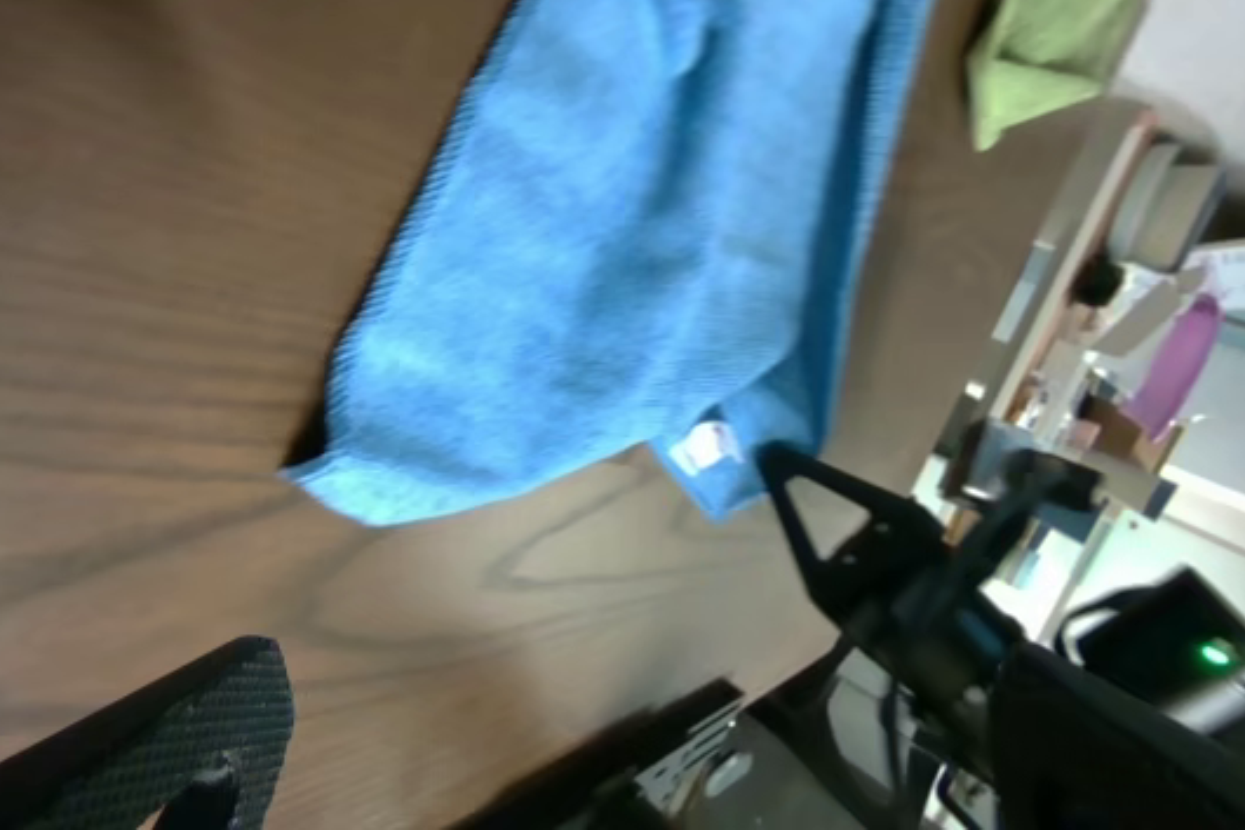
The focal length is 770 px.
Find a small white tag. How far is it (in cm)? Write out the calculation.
Position in the image: (710, 443)
Opposite edges: (671, 458), (733, 436)
Apparent size = √((733 − 671)² + (458 − 436)²) = 66 px
Physical size ≈ 3.2 cm
Distance = focal length × physical size ÷ apparent size = 770 × 3.2 ÷ 66 = 37.3 cm
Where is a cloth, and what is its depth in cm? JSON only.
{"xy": [607, 311], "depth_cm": 27.8}
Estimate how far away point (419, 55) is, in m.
0.192
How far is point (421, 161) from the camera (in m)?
0.207
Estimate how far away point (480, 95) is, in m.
0.209
